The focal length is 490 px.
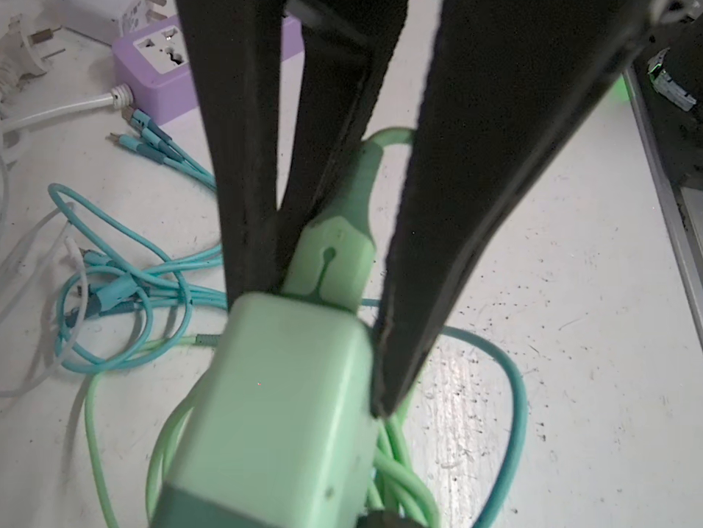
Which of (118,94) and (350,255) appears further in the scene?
(118,94)

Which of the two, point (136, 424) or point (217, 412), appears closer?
point (217, 412)

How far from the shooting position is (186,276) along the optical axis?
0.273 metres

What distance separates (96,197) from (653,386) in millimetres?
347

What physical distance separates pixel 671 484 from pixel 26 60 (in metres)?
0.449

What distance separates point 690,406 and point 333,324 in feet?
1.063

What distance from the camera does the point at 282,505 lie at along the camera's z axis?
67 millimetres

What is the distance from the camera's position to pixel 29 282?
244mm

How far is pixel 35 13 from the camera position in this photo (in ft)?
1.098

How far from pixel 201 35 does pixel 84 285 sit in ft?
0.678

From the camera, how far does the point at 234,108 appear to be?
2.88 inches

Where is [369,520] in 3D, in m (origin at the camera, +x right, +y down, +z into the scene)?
(0.002, 0.041, 0.087)

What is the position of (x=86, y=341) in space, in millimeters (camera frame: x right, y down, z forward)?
(-140, 38, 240)

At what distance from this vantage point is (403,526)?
87 millimetres

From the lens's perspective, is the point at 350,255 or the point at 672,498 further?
the point at 672,498

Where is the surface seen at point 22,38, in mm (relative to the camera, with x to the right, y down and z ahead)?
(-214, -137, 289)

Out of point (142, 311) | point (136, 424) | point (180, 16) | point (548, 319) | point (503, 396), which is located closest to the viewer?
point (180, 16)

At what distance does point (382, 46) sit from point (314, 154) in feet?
0.085

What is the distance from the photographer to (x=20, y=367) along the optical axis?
224 millimetres

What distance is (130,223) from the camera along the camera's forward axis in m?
0.278

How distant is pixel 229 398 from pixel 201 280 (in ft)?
0.699

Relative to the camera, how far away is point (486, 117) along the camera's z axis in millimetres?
59

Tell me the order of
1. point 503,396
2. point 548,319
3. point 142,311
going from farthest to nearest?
point 548,319 → point 503,396 → point 142,311
